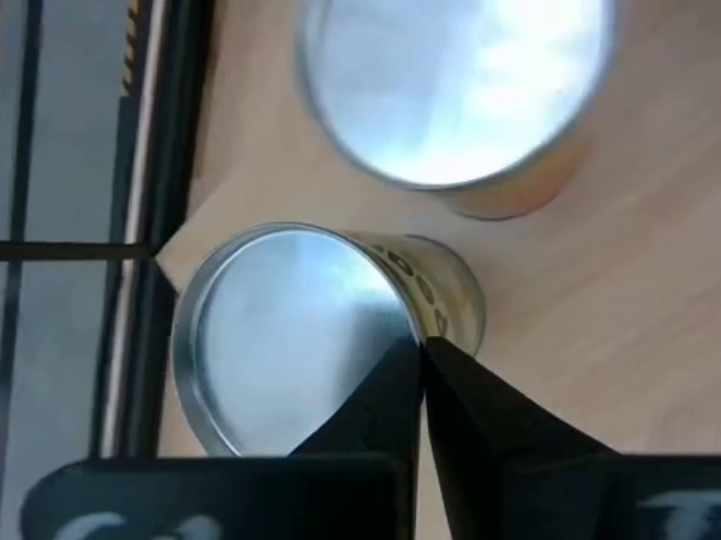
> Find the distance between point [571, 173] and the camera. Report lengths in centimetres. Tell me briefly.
Roughly 18.1cm from the viewpoint.
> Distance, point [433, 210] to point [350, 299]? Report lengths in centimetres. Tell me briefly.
Roughly 9.7cm.
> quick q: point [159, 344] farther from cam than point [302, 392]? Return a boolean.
True
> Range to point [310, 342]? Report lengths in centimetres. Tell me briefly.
12.0cm from the camera.
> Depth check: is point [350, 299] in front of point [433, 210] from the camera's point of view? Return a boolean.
True
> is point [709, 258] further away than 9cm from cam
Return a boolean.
True
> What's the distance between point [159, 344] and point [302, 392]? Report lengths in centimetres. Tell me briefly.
approx 21.7cm
